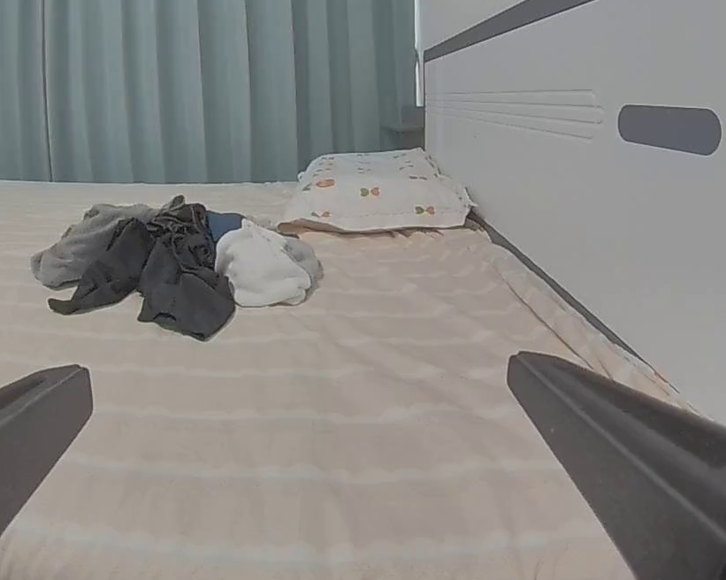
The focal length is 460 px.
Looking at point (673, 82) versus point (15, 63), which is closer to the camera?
point (673, 82)

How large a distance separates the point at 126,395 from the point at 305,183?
2.457 feet

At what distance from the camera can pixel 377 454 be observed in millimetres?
414

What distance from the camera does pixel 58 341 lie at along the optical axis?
1.759 feet

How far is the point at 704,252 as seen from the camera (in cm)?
36.7

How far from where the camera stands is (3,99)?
164.3 cm

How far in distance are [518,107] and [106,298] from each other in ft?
2.45

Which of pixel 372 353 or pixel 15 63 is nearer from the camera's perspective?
pixel 372 353

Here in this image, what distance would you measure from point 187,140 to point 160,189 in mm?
454

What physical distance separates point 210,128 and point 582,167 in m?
1.62

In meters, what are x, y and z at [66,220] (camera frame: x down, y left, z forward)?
(-0.141, 0.771, 1.045)

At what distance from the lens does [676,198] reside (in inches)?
15.46

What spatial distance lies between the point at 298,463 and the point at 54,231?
0.91 meters

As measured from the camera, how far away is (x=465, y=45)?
98.4 cm

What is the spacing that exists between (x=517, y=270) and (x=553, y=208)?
12.8 centimetres

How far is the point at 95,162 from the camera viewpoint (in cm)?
180.7

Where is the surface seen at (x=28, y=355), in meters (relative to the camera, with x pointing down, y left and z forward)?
(0.108, 0.404, 0.495)

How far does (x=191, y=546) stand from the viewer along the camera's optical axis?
31.3cm

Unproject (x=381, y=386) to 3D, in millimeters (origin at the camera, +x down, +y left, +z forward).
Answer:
(103, -20, 507)

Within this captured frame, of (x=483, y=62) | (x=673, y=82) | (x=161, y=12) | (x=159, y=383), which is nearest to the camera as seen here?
(x=673, y=82)

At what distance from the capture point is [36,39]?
154.2 cm

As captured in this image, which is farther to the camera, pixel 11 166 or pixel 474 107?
pixel 11 166

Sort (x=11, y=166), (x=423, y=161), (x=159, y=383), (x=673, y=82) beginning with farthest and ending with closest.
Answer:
(x=11, y=166) > (x=423, y=161) > (x=159, y=383) > (x=673, y=82)
